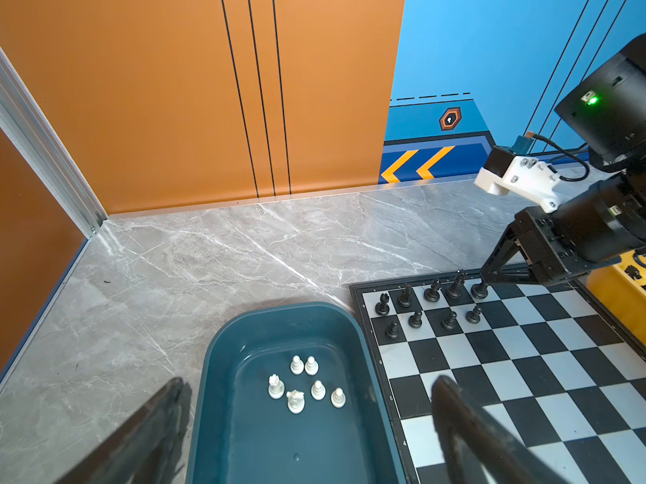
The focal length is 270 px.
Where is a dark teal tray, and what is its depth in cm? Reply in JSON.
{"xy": [253, 442], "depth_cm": 27.4}
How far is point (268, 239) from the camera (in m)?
0.48
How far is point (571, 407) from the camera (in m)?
0.27
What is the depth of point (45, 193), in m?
0.47
